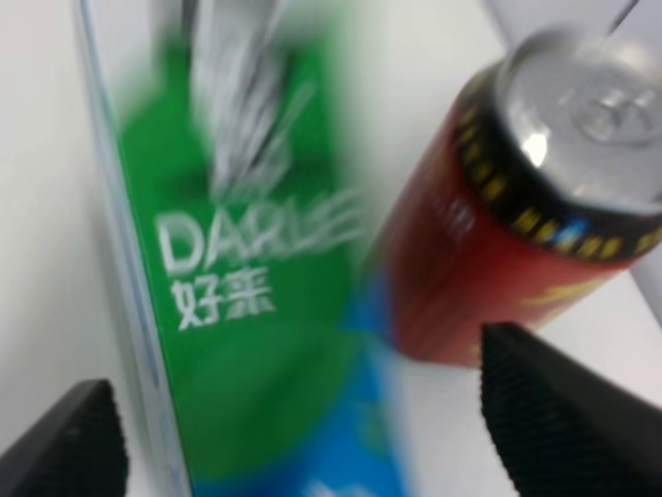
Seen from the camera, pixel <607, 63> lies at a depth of 20.8 centimetres.
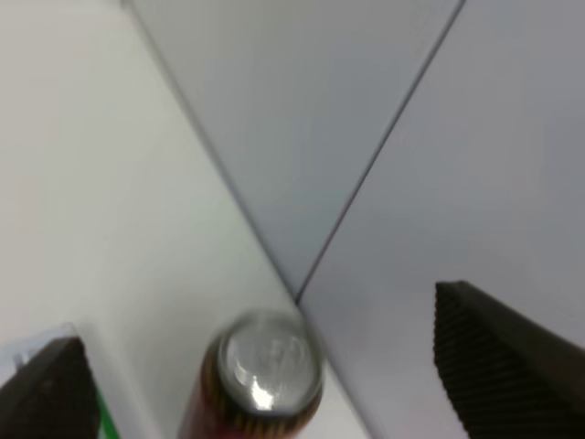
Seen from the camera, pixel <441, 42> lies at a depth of 26.7 centimetres.
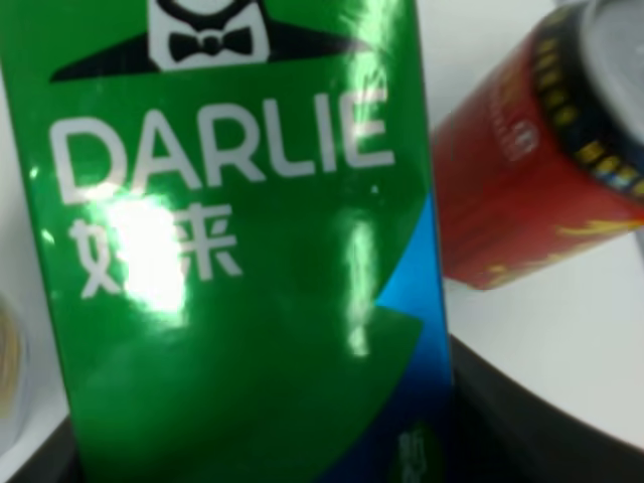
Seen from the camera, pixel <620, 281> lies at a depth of 33.5 centimetres.
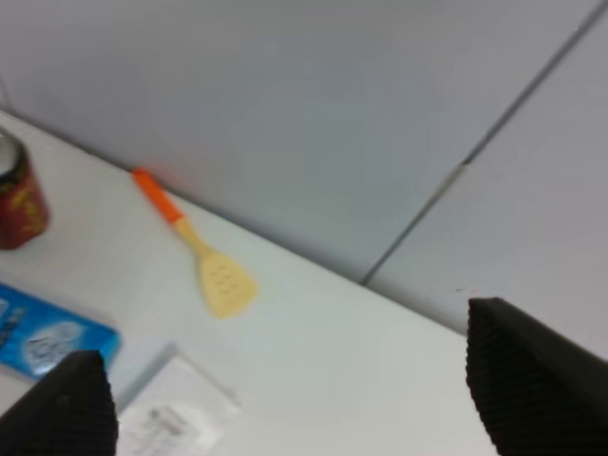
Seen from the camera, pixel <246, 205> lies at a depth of 54.8 centimetres.
